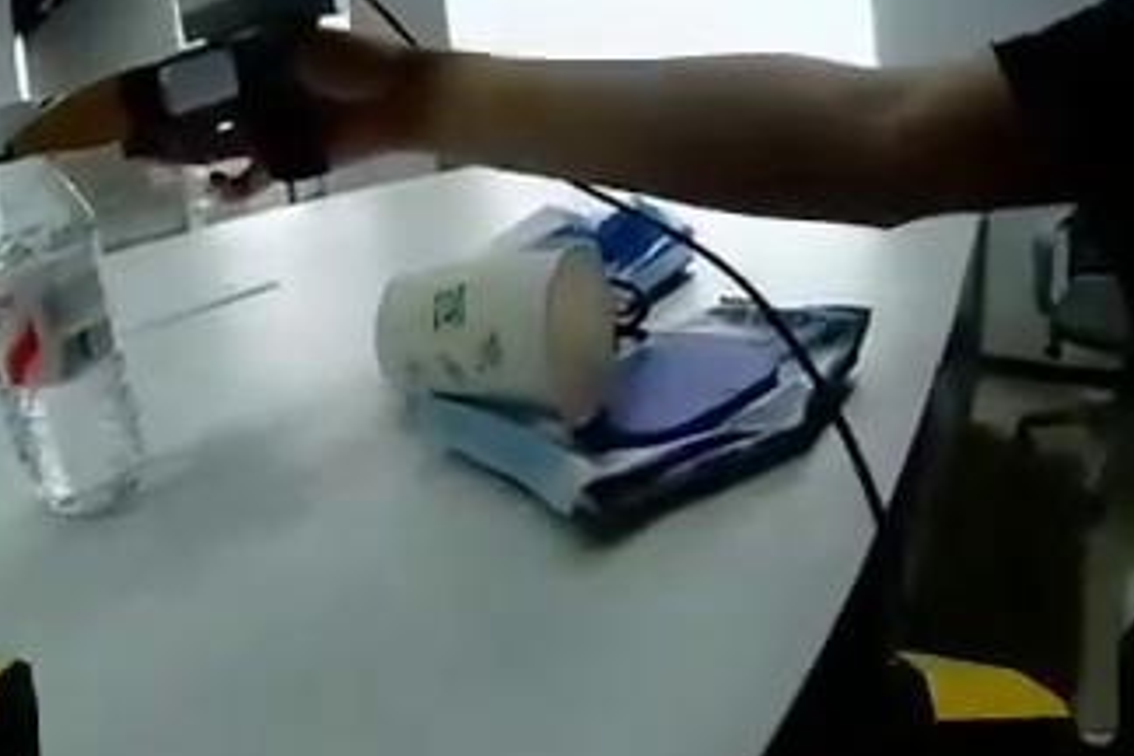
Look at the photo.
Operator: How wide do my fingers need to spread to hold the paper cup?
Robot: about 5.6 cm
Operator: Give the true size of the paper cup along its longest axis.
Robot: about 10.2 cm
